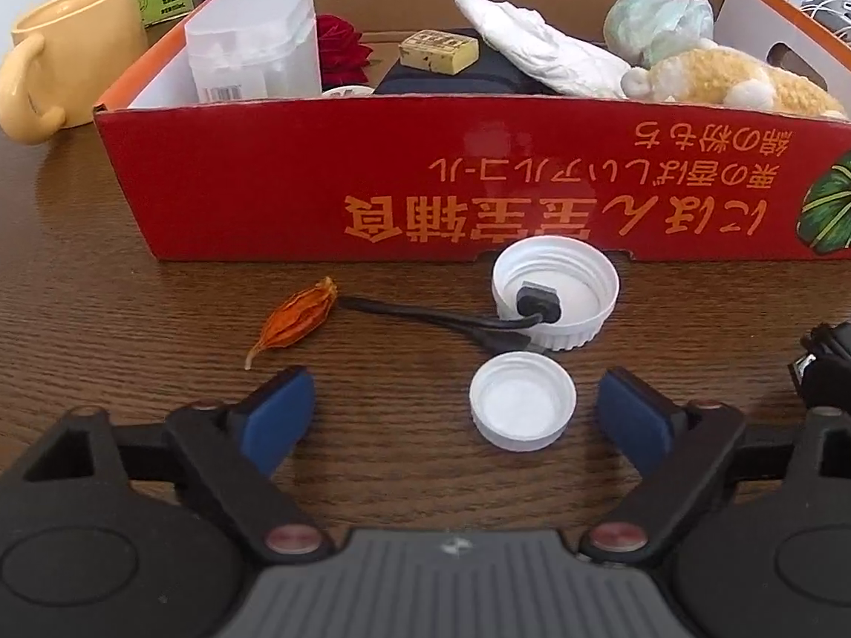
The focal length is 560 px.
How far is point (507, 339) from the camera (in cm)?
17.5
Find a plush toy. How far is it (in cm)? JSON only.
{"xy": [729, 79], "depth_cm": 18.4}
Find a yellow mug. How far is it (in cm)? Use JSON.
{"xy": [68, 64], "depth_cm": 27.1}
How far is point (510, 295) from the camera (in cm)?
17.7
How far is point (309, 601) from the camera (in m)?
0.047
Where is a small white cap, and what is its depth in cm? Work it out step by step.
Position in the image: (521, 410)
Endpoints: (469, 402), (577, 402)
Span in pixels = 577 − 469 = 108 px
Actual span ≈ 3.0 cm
Distance = focal length × actual span / span in pixels = 560 × 3.0 / 108 = 15.6 cm
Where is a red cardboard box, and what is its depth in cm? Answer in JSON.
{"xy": [387, 191], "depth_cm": 17.9}
